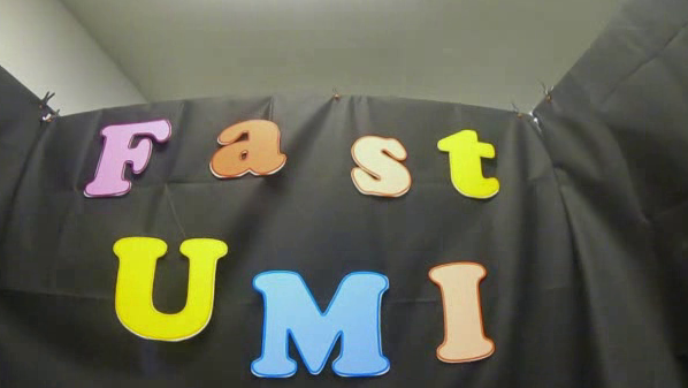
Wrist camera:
The distance from the camera to the point at column 36, row 341 is 712 mm.
The distance between the lens and the point at column 31, row 354 is 688 mm.
The distance between the lens and the point at column 571, row 129 is 1112 mm.
The depth of the point at column 346, row 20 exceeds that of the point at column 338, row 263 by 1059 mm.
The z-distance from the camera to the point at column 407, row 207 is 1062 mm.
Measured from the camera, the point at column 241, row 190 is 1048 mm away.
The 3D distance between the point at column 571, row 129 and the point at column 31, row 354 comes to 1927 mm.
